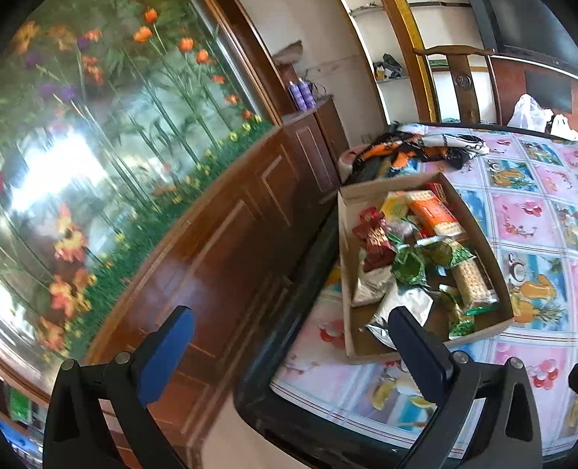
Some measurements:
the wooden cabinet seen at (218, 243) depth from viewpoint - 97.3 cm
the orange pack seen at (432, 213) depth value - 29.2 cm
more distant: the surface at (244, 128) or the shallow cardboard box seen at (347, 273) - the surface at (244, 128)
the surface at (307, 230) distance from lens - 155.9 cm
